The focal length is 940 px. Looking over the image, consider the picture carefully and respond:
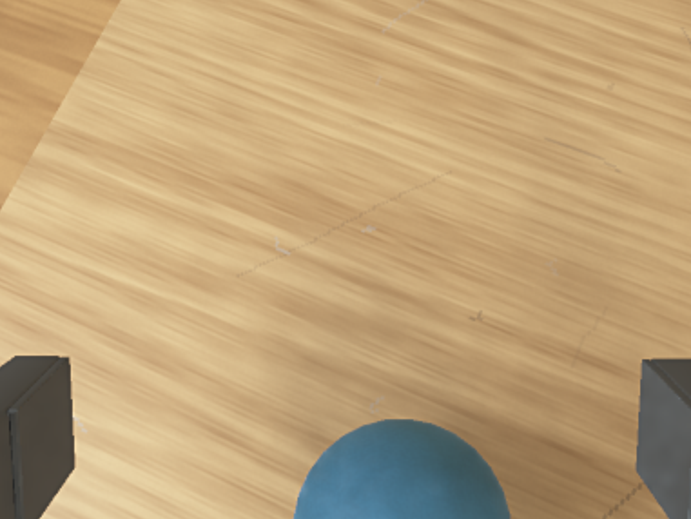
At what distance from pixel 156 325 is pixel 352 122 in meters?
0.065

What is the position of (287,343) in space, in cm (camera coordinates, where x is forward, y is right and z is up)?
(20.8, -1.3, -1.8)

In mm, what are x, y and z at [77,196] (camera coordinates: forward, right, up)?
(224, -64, 15)

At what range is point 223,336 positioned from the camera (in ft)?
0.688

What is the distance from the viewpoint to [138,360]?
0.210m

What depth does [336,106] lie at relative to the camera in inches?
8.76

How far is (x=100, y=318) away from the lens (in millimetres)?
214

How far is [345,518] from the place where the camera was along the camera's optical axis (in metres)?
0.159

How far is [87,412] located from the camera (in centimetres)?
20.8

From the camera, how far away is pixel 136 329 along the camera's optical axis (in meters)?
0.212

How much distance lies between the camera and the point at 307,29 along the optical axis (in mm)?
229
